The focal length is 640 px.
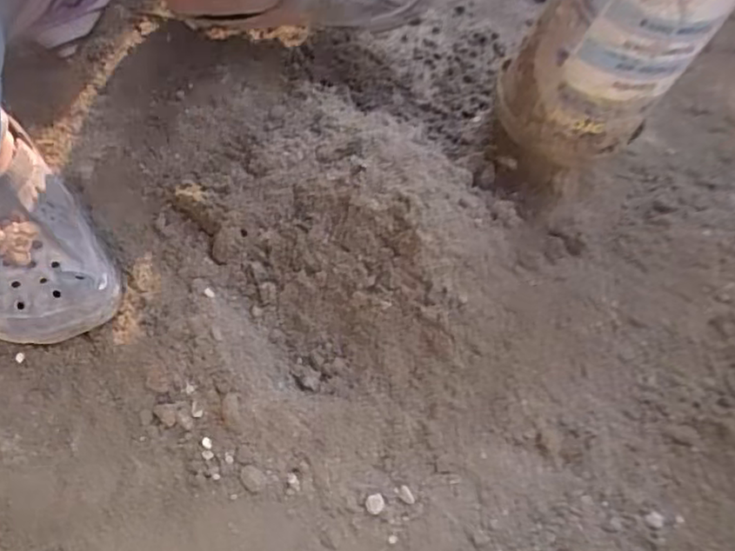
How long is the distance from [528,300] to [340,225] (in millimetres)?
157

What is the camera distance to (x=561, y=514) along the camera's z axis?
0.48 meters

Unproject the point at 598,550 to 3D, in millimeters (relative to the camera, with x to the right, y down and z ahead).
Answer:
(162, 201, 477)

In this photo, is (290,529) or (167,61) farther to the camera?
(167,61)

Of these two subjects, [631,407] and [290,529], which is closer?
[290,529]

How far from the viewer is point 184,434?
449mm

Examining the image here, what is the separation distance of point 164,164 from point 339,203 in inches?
6.77

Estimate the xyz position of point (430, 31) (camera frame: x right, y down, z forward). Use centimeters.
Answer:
(5.5, -24.6, 74.6)

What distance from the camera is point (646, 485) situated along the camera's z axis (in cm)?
51.4

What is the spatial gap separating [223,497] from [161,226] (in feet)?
0.77

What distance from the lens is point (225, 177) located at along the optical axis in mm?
566

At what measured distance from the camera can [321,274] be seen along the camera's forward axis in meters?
0.50

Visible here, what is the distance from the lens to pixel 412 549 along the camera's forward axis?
0.45 m

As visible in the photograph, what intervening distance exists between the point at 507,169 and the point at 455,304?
0.18m

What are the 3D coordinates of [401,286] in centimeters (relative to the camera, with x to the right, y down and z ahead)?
(2.0, 1.1, 48.8)

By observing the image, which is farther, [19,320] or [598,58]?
[598,58]

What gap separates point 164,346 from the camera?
18.72 inches

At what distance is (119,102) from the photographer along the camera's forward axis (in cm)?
59.8

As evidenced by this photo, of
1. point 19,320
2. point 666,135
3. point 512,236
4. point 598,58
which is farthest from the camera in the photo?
point 666,135

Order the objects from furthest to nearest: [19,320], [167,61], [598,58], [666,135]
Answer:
[666,135]
[167,61]
[598,58]
[19,320]

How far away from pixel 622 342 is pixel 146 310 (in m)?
0.39

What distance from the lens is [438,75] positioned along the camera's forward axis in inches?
28.13

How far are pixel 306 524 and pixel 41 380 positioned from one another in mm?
227
